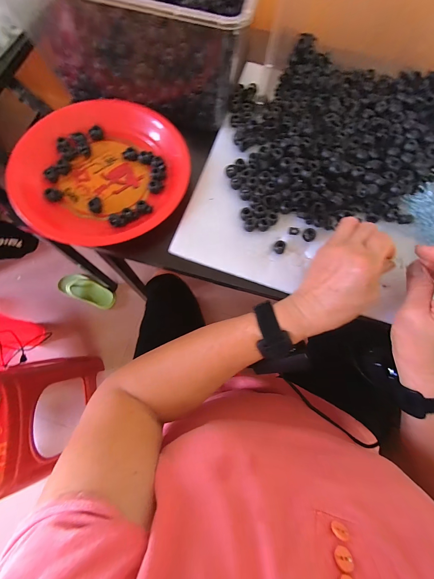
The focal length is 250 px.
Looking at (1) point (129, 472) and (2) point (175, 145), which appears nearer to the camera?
(1) point (129, 472)

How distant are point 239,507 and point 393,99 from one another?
550 mm

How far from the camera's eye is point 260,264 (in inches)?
12.72

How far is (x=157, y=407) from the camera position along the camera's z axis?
0.251 meters

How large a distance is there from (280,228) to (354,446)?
0.881ft

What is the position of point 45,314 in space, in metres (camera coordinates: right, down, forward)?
(-0.796, 0.116, 1.146)

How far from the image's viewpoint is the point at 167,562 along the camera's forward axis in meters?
0.143

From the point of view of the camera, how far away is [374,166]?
1.118ft

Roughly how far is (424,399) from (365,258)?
177mm

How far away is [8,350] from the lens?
0.812m

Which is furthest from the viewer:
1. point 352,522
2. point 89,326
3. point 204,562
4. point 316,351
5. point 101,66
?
point 89,326

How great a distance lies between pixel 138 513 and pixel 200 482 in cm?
4.6

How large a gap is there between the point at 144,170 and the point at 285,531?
1.346 feet

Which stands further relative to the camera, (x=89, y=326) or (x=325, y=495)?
(x=89, y=326)

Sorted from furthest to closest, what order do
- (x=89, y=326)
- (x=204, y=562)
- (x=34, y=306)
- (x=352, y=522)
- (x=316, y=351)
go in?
(x=34, y=306)
(x=89, y=326)
(x=316, y=351)
(x=352, y=522)
(x=204, y=562)

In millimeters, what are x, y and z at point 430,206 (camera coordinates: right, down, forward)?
(291, -114, 337)

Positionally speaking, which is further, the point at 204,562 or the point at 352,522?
the point at 352,522

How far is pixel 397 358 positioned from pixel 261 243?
210 millimetres

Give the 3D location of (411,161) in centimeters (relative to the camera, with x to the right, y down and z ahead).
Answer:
(26.6, -17.5, 33.7)

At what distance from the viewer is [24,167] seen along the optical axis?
32.7 cm

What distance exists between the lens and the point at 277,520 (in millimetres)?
170

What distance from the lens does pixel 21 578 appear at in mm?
134

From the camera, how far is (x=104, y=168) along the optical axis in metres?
0.353
